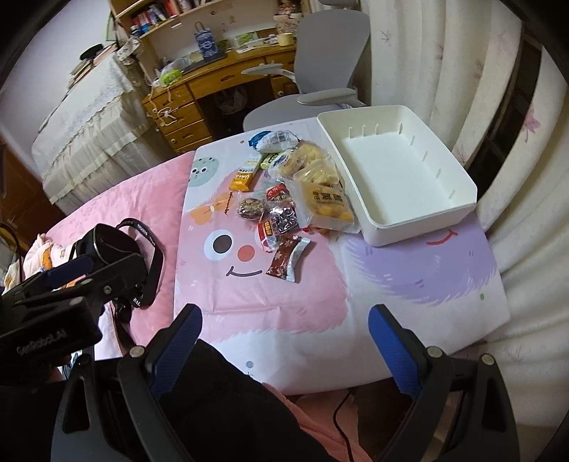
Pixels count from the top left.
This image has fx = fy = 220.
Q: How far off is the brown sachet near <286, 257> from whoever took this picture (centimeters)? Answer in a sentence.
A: Judging by eye, the brown sachet near <286, 257> is 35.8 centimeters from the camera.
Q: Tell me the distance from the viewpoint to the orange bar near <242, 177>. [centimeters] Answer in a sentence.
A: The distance from the camera to the orange bar near <242, 177> comes out to 46.5 centimeters.
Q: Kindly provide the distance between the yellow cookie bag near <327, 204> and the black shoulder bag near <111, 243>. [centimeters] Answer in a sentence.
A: In the real scene, the yellow cookie bag near <327, 204> and the black shoulder bag near <111, 243> are separated by 63.6 centimeters, point to point.
